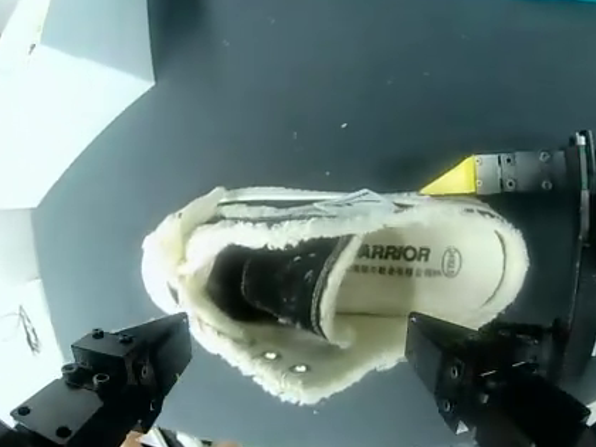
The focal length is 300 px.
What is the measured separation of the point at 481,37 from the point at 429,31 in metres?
0.041

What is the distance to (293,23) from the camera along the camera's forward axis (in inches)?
8.10

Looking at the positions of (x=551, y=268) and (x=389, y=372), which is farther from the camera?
(x=389, y=372)

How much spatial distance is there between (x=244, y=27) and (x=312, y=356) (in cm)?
25.7

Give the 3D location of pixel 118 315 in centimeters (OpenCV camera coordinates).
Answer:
(-21.6, 11.2, 30.3)

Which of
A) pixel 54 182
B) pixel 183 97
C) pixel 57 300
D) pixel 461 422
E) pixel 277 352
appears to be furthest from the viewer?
pixel 57 300

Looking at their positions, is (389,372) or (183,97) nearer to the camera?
(389,372)

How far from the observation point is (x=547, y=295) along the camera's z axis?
0.154 metres

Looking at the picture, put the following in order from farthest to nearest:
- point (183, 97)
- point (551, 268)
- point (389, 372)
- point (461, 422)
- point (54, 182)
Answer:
point (54, 182) > point (183, 97) > point (389, 372) > point (551, 268) > point (461, 422)

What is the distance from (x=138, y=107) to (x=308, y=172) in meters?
0.205

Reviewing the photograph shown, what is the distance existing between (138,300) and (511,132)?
37.0 centimetres

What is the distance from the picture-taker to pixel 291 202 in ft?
0.648

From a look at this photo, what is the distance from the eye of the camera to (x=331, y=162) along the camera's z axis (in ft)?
0.669

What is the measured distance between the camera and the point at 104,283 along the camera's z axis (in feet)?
1.009

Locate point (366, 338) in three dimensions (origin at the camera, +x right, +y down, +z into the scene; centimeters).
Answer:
(3.5, 5.9, 14.3)

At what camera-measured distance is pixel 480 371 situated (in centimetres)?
6.2

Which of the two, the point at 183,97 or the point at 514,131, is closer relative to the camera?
the point at 514,131

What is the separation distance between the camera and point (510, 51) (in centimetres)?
15.1

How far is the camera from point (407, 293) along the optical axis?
165mm

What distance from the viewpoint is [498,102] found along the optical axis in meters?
0.160

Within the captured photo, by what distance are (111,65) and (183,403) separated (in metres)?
0.355

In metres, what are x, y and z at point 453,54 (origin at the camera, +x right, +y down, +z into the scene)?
(0.110, -0.119, 0.167)

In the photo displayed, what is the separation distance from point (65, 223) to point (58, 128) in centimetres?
16.1
